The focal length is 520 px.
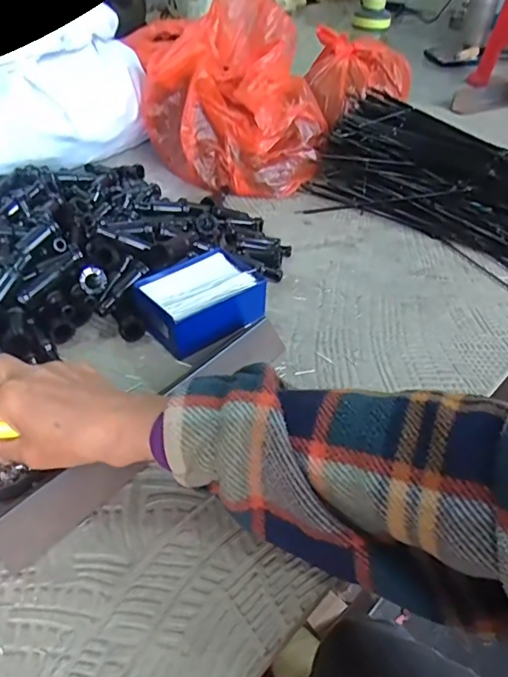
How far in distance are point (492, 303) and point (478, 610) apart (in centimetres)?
35.5

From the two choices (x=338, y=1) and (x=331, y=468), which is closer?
(x=331, y=468)

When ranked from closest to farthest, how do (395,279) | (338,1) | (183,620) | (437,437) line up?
(437,437) → (183,620) → (395,279) → (338,1)

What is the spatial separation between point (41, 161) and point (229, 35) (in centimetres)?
35.1

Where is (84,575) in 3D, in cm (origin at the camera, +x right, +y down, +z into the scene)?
(-10.7, 15.0, 32.6)

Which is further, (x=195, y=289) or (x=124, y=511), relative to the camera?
(x=195, y=289)

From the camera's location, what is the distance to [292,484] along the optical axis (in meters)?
0.29

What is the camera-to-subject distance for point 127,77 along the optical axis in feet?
2.47

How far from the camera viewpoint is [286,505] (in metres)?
0.30

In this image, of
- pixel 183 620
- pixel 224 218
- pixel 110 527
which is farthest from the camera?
pixel 224 218

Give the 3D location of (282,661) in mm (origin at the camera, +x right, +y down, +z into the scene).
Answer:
(46, 517, 826)

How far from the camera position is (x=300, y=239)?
2.191 ft

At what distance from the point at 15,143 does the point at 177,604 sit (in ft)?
2.11

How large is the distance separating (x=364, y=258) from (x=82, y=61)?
47.9cm

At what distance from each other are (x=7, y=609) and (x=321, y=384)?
11.28 inches

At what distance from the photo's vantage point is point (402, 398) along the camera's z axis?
303 mm

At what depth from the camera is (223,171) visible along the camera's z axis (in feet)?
2.44

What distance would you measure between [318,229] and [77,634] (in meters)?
0.54

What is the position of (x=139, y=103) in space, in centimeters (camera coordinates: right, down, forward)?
(-17.2, -35.3, 77.3)

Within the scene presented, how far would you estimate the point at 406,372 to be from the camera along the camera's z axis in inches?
18.80

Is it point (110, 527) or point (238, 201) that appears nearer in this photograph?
point (110, 527)

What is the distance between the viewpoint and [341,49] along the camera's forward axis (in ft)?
2.94

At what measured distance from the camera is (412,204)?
2.337ft
